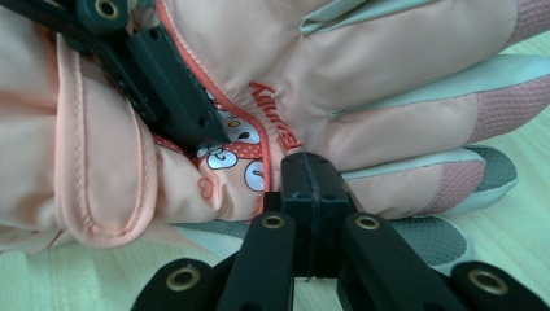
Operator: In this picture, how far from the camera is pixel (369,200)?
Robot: It's roughly 95 mm from the lens.
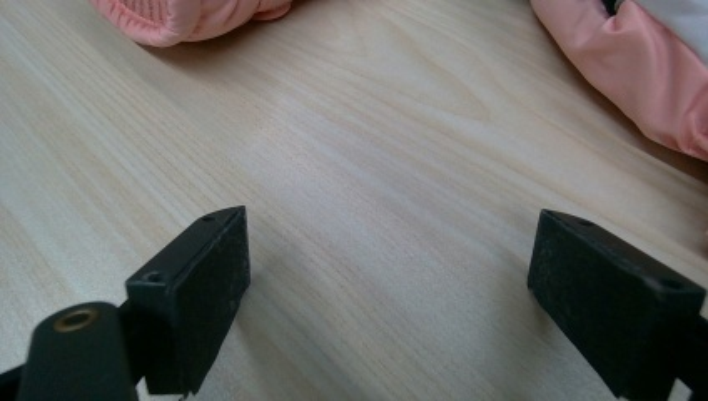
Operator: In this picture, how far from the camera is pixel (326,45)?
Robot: It's roughly 151 mm from the lens.
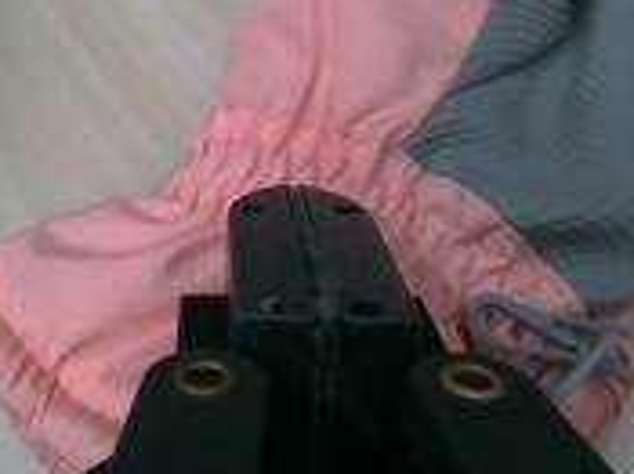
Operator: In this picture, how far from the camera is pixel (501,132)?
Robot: It's roughly 146 mm from the lens.
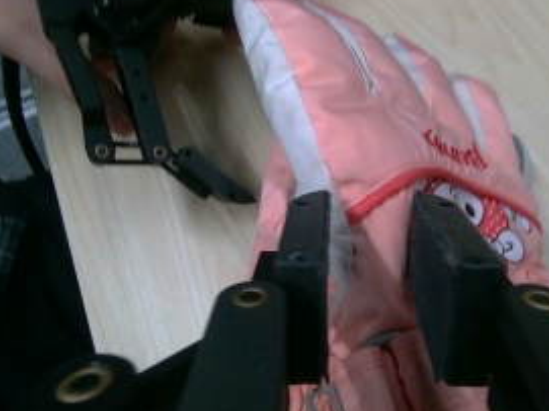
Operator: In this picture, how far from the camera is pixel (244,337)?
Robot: It's roughly 61 mm from the lens.
